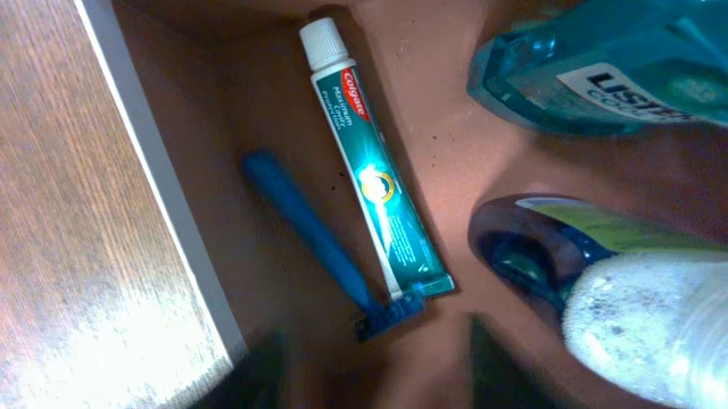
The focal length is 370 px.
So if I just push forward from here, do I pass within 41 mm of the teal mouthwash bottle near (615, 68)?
Nope
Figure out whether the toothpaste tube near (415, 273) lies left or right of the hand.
Right
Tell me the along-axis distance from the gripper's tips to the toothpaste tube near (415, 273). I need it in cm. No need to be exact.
About 9 cm
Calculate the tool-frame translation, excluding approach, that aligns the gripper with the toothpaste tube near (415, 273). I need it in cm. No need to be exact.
Right by 3 cm, down by 4 cm
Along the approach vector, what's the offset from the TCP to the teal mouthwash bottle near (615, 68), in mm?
About 28 mm
